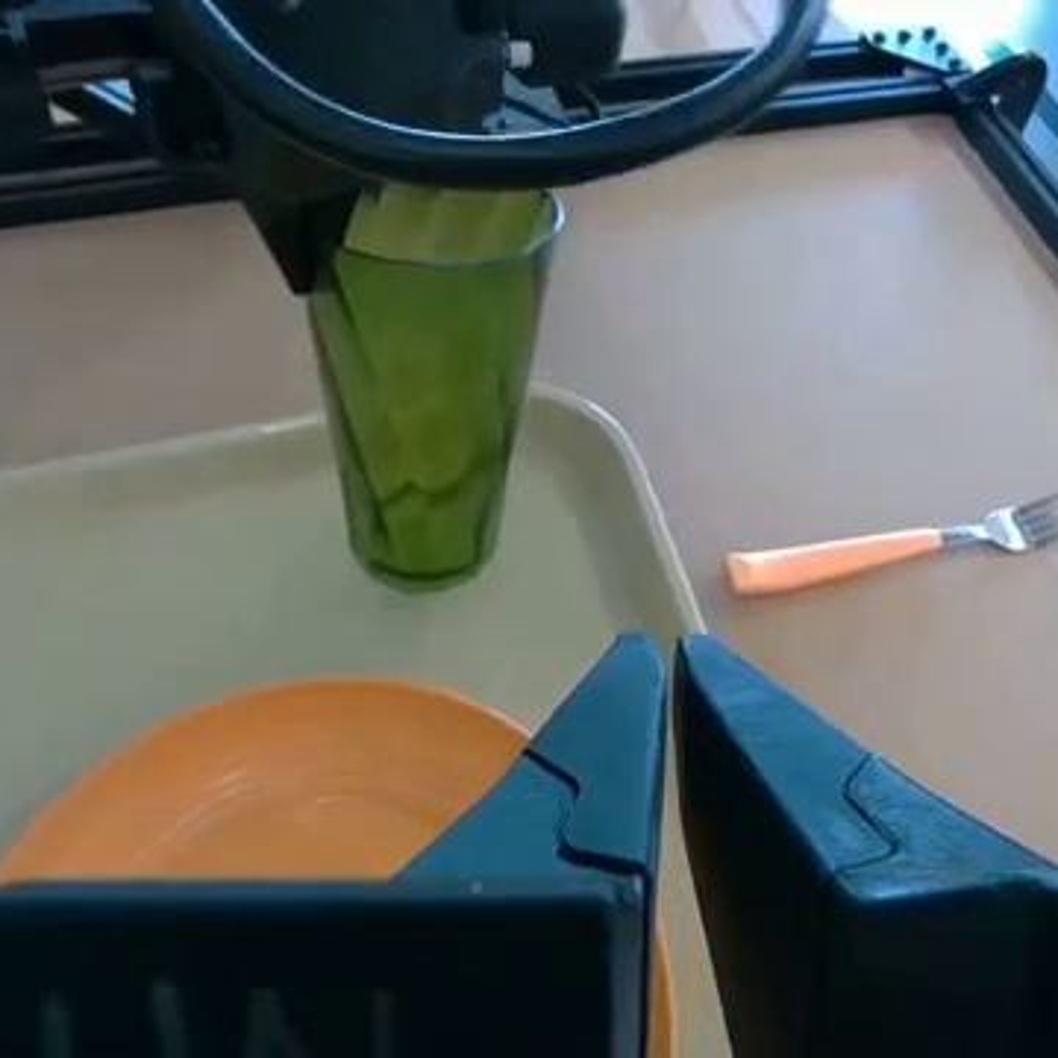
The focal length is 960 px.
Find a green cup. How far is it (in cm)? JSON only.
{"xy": [433, 283], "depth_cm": 30.3}
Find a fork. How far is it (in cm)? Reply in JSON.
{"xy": [1021, 527], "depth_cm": 50.2}
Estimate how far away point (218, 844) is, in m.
0.380
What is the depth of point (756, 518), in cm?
50.6
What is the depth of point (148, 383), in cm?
54.3
